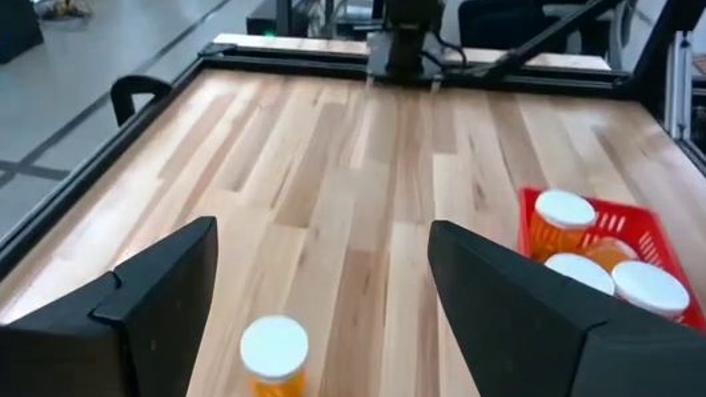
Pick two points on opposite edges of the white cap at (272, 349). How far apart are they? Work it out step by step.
Actual size ≈ 4.4 cm
Edges: (240, 349), (308, 349)
Apparent size = 308 − 240 = 68 px
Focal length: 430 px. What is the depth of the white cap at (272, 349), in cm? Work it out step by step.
Distance from the camera = focal length × actual size ÷ apparent size = 430 × 4.4 ÷ 68 = 27.8 cm
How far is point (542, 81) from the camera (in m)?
0.693
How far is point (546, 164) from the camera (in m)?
0.541
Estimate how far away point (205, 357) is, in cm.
34.5
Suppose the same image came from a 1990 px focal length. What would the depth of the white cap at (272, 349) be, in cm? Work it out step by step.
Distance from the camera = focal length × actual size ÷ apparent size = 1990 × 4.4 ÷ 68 = 128.8 cm
